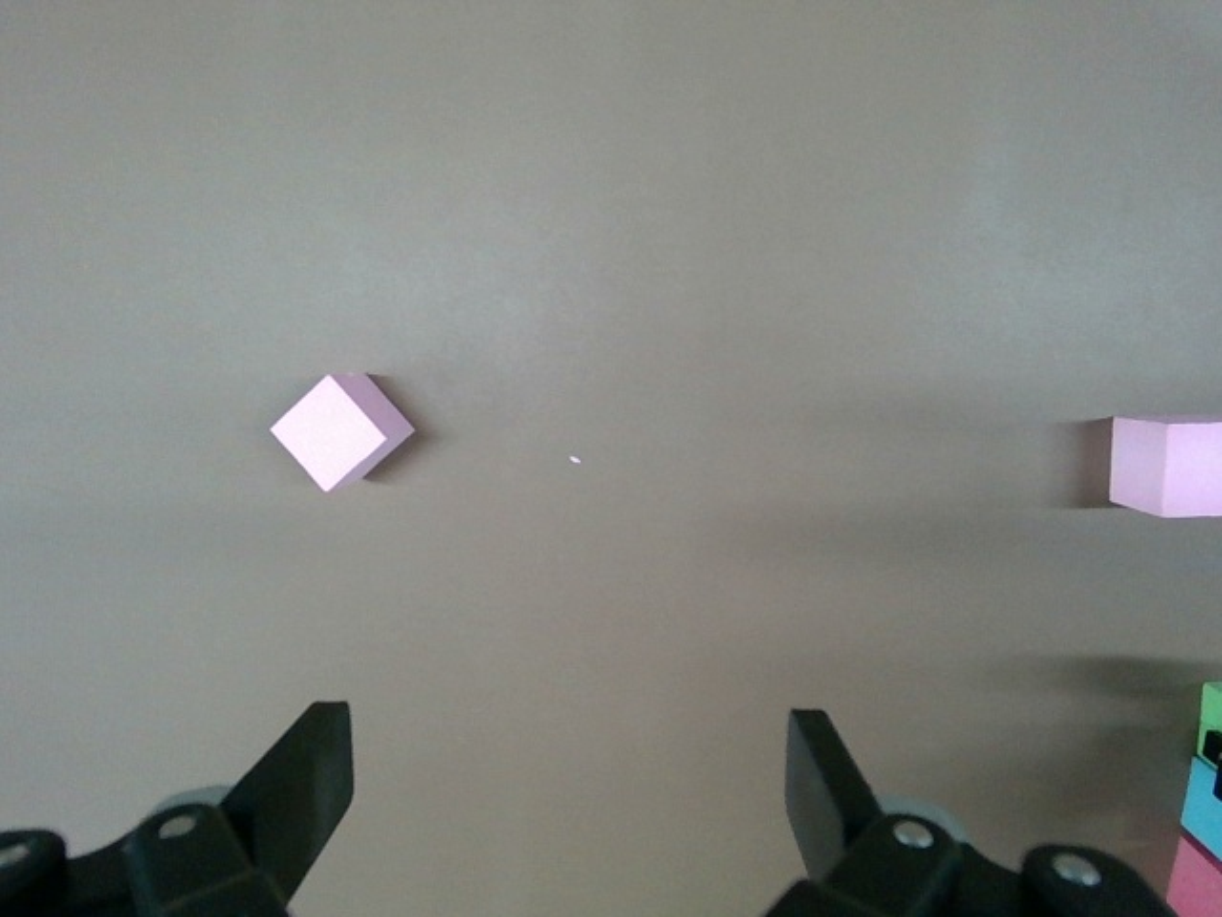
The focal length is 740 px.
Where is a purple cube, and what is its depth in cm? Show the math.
Pixel: (346, 425)
Edges: (302, 464), (380, 394)
Size in the image = √((380 - 302)² + (464 - 394)²) = 105 px
Real size ≈ 7.5 cm
Depth = focal length · real size / size in the image = 740 · 7.5 / 105 = 52.9 cm
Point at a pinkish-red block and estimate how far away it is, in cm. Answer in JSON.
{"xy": [1190, 879], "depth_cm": 56.8}
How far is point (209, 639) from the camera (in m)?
0.61
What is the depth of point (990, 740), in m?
0.58
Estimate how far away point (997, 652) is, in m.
0.57
